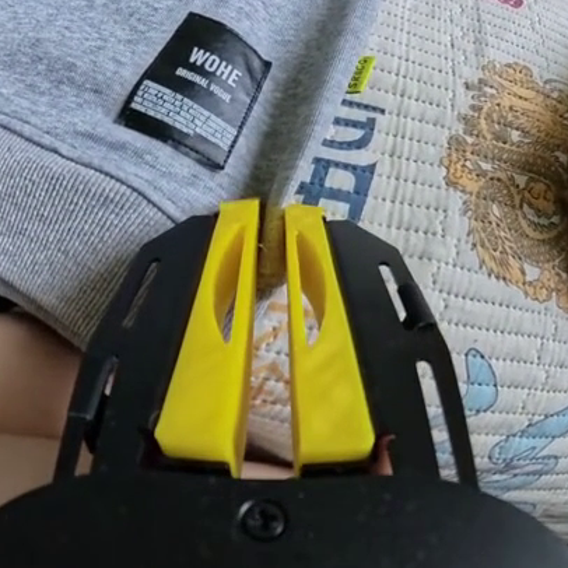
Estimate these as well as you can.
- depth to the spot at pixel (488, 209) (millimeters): 274
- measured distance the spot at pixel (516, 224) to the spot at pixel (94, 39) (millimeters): 350
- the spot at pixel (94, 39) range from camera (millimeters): 224
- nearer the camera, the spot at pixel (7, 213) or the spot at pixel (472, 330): spot at pixel (7, 213)
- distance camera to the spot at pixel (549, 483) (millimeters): 277
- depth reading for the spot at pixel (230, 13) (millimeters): 249
